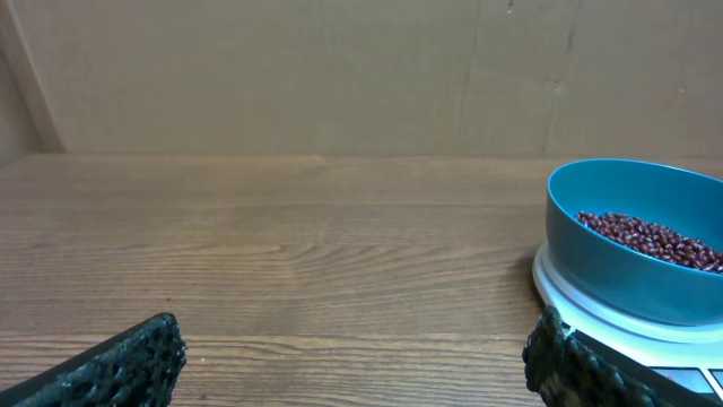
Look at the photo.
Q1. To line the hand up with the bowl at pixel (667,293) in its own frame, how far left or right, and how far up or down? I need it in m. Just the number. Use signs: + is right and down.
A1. (0.194, 0.080)

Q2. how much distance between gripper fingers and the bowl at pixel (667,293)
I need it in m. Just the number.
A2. 0.239

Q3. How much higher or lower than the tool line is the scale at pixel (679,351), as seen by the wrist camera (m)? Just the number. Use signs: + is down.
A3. 0.136

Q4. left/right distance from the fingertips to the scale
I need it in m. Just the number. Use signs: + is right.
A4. 0.227

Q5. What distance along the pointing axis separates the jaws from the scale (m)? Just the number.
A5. 0.117

